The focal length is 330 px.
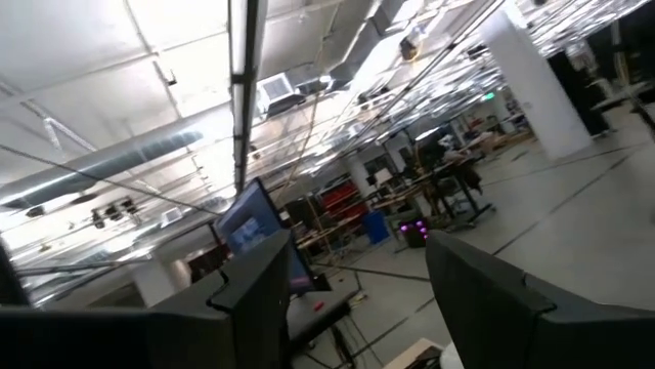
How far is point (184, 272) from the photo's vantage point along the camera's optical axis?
4.75 meters

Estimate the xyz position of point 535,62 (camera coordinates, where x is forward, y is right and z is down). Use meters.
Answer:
(4.738, 2.997, -1.786)

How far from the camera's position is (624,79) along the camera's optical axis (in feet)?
8.29

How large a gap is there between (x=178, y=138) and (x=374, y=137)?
3.09m

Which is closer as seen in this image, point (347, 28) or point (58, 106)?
point (58, 106)

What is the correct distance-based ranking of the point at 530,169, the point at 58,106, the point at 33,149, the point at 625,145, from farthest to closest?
the point at 530,169
the point at 625,145
the point at 33,149
the point at 58,106

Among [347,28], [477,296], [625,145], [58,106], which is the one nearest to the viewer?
[477,296]

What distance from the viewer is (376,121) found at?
216.20 inches

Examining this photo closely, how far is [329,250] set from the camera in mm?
5451

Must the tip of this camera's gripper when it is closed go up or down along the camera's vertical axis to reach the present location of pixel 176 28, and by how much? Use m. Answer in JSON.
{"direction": "up", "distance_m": 1.297}

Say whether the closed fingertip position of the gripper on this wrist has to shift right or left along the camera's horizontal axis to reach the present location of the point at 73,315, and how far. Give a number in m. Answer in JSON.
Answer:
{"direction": "left", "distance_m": 0.037}

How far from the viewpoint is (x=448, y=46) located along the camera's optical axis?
5193 millimetres

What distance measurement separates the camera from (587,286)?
2259 millimetres

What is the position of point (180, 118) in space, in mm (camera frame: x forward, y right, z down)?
(3765, -1674, -771)

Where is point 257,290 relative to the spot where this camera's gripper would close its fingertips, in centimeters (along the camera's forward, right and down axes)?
(-3.8, -2.6, 0.4)

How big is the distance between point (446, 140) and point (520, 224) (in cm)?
212.8

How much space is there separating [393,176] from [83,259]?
4.63 m

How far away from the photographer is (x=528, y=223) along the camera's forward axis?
3.67 m

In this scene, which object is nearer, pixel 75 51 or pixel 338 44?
pixel 75 51

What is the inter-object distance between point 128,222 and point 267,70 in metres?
2.92

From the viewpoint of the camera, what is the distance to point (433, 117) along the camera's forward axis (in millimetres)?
5539

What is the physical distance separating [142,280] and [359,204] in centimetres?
339.0

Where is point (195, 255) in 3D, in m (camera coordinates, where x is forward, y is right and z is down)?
(4.815, -1.915, 1.010)

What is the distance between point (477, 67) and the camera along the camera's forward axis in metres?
5.50

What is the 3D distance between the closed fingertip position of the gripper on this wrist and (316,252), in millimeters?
5420

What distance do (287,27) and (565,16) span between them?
4227 mm

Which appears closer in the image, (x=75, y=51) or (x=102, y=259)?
(x=75, y=51)
